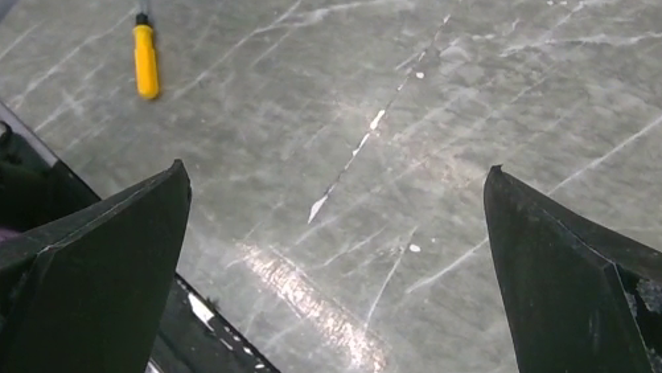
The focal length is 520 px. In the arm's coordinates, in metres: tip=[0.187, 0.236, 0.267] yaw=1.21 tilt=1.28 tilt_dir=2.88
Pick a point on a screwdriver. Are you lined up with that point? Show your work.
Screwdriver: at (146, 50)
Spot straight below the gripper: (467, 272)
Offset right in the picture ≈ -0.301 m
Offset up in the picture ≈ 0.225 m
Picture right, in the arm's axes = (cos(yaw), sin(yaw)) = (cos(1.21), sin(1.21)) = (0.353, 0.936)
Picture up, in the arm's axes = (-sin(yaw), cos(yaw)) = (-0.936, 0.353)
Move = offset right × picture right + offset up × picture up = -0.301 × (0.353, 0.936) + 0.225 × (-0.936, 0.353) = (-0.317, -0.202) m
New position = tip + move = (0.187, 0.236) + (-0.317, -0.202) = (-0.130, 0.034) m
Distance to move = √((-0.317)² + (-0.202)²) = 0.376 m
Lined up (within 0.02 m)? 0.376 ≥ 0.02, so no
